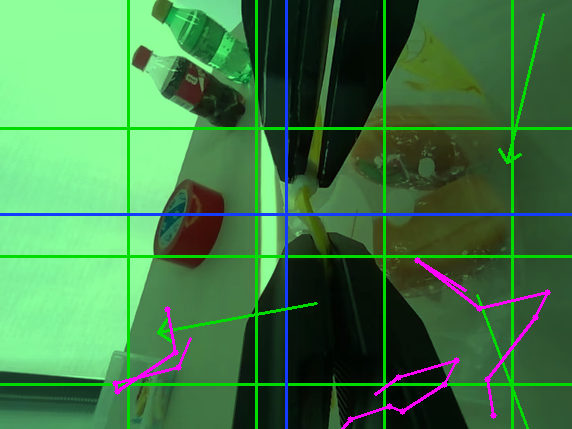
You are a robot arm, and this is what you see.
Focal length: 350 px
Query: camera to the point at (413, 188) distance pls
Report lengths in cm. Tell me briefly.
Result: Approximately 18.4 centimetres.
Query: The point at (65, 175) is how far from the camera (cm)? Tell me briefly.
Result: About 75.4 centimetres from the camera.
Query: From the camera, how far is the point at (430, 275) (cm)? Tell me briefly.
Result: The depth is 17.1 centimetres.
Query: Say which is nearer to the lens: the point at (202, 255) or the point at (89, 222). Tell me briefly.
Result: The point at (202, 255) is in front.
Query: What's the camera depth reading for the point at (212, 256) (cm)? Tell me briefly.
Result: 46.9 centimetres from the camera.
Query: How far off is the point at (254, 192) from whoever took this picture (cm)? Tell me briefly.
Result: Somewhere near 43.6 centimetres.
